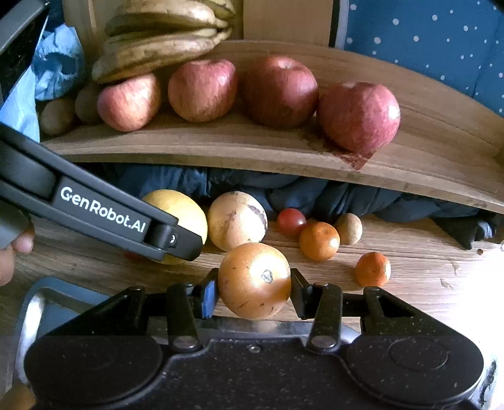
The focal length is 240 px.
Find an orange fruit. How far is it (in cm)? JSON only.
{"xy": [254, 281], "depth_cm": 11.9}
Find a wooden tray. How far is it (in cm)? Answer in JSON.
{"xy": [424, 132], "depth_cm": 20.8}
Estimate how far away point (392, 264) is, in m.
0.184
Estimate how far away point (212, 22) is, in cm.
15.3
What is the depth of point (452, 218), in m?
0.197
